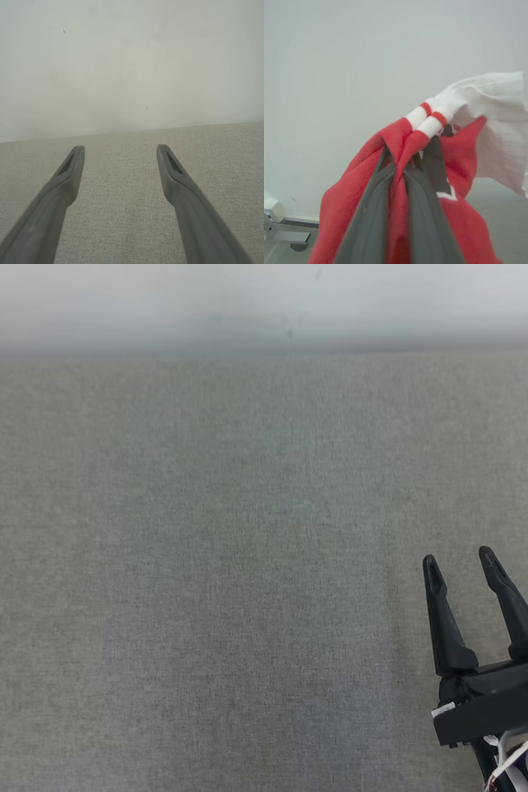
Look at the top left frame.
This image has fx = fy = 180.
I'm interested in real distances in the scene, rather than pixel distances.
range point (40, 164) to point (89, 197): 161mm
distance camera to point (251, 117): 484mm
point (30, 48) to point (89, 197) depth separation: 305mm
